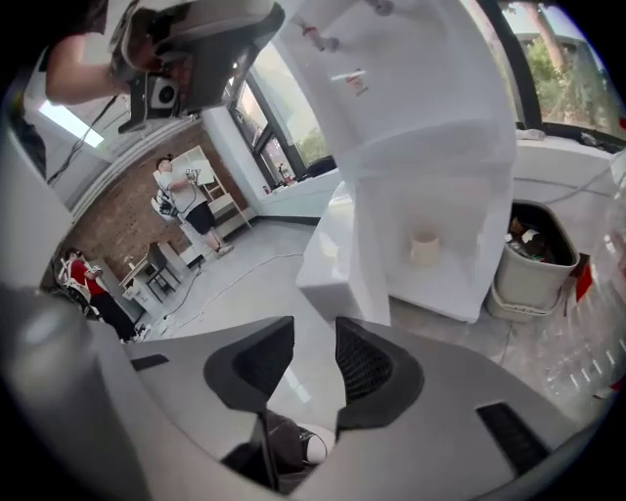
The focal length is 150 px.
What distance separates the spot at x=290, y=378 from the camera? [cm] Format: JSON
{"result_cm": 38}
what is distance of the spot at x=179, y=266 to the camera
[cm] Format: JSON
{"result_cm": 252}
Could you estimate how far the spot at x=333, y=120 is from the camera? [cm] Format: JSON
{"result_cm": 24}
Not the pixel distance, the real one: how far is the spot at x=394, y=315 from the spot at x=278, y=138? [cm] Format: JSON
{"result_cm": 173}
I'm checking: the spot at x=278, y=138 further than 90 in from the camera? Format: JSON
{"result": false}
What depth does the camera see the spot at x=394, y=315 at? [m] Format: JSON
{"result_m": 0.40}
